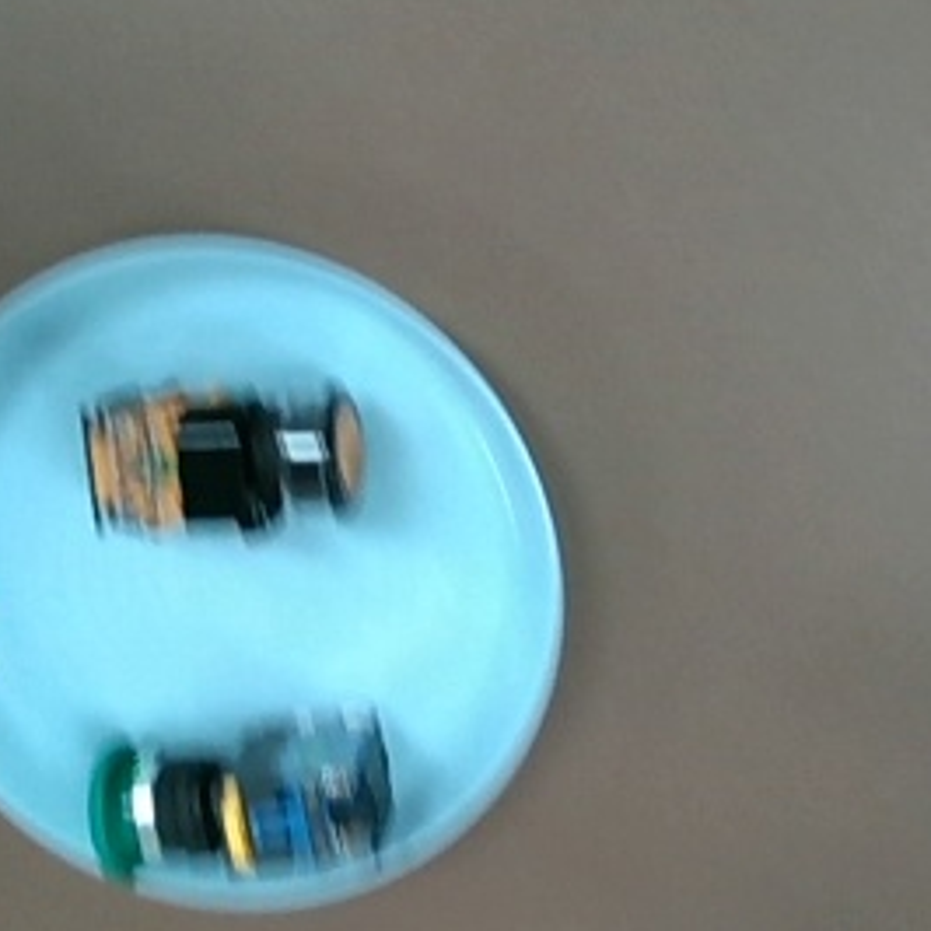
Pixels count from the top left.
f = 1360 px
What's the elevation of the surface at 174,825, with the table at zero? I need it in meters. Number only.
0.032
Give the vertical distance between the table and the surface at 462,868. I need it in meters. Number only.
0.000
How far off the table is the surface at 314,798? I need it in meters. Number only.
0.035
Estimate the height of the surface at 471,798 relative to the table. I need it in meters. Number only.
0.017
